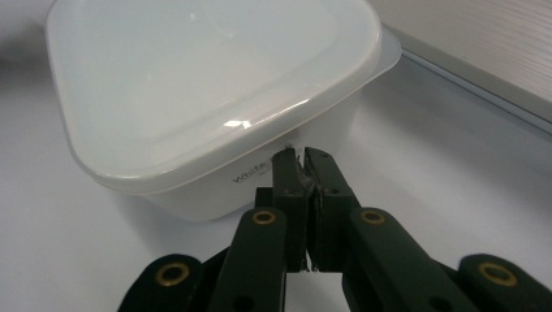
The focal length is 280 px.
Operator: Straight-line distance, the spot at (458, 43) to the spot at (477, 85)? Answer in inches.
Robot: ~1.0 inches
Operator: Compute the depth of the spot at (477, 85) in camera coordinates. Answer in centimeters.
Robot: Roughly 14.7 centimeters.
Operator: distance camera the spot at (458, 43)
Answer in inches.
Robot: The camera is 5.9 inches from the spot at (458, 43).
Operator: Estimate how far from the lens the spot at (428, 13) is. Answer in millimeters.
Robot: 163 millimeters.
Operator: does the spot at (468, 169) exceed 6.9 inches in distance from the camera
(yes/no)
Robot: No
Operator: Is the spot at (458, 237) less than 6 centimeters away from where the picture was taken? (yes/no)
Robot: No
